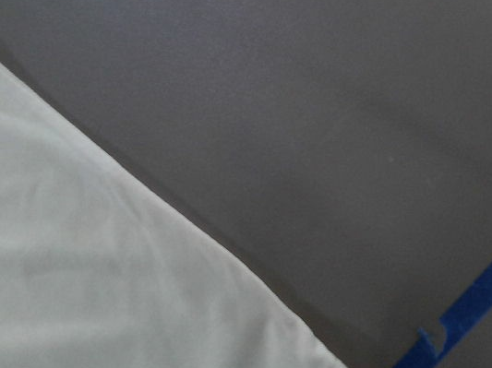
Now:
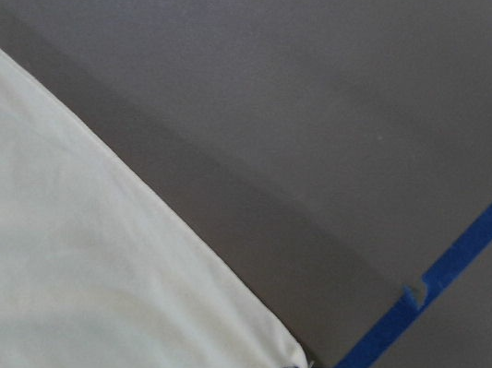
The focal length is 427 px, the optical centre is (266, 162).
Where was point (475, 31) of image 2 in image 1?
out of view
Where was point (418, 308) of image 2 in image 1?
[436, 355]
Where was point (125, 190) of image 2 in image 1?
[107, 216]
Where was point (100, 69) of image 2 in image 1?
[84, 83]
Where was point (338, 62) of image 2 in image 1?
[344, 76]
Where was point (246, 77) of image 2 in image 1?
[243, 92]
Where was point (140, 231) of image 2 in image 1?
[123, 262]
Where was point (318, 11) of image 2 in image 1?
[322, 21]
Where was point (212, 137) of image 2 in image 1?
[205, 158]
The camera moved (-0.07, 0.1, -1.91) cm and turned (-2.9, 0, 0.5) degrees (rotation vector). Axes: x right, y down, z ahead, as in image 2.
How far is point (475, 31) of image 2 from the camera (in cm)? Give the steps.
Same point in image 1: out of view, so can't triangulate
Depth ~ 18.3 cm
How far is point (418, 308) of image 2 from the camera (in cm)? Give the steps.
Same point in image 1: (436, 355)
Lens distortion: small
Corrected for the turn = (436, 355) rotated by (2.9, 0, -0.5) degrees = (434, 328)
Shift in y = 328 - 308 = 20 px
Pixels from centre = 328 - 162 = 166 px
Depth = (focal length * move down - pixels from centre * move ahead) / shift = (427 * 0.1 - 166 * (-1.91)) / 20 = (42.7 - (-317.06)) / 20 = 359.76 / 20 = 18.0 cm
